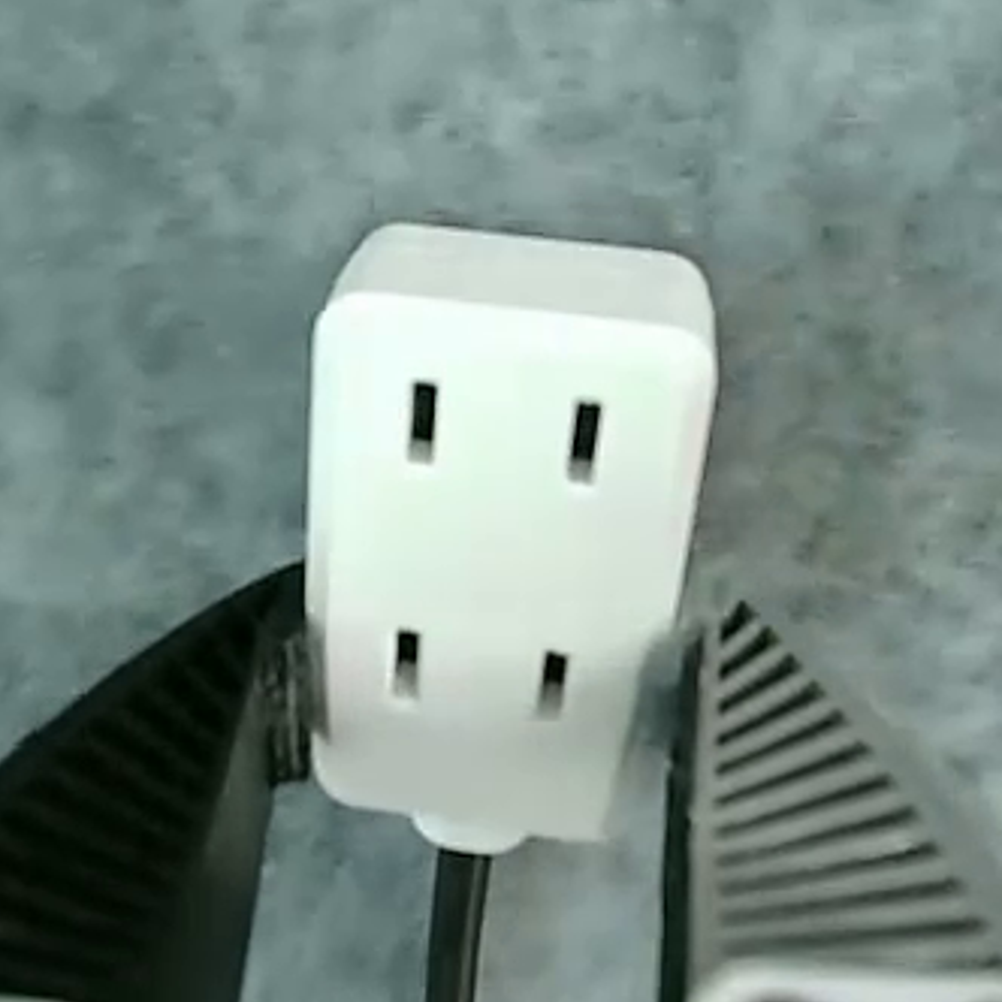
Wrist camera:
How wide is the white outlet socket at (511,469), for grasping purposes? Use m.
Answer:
0.030
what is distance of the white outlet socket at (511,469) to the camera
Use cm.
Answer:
10.5
